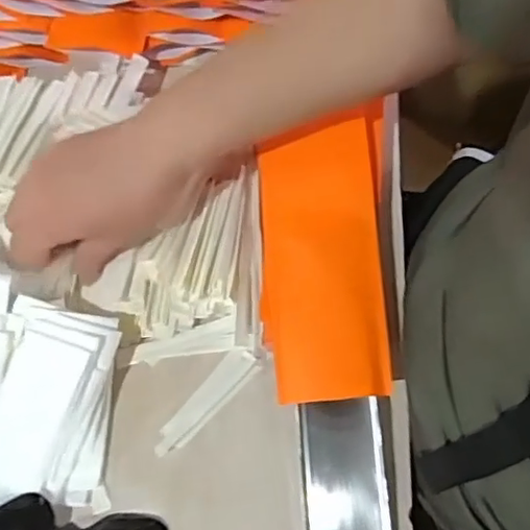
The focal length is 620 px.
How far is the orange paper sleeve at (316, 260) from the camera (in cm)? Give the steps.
Edge pixels: (307, 135), (332, 400)
Physical size ≈ 18.7 cm
Size in pixels = √((332 - 307)² + (400 - 135)²) = 266 px
Distance = focal length · physical size / size in pixels = 620 · 18.7 / 266 = 43.6 cm
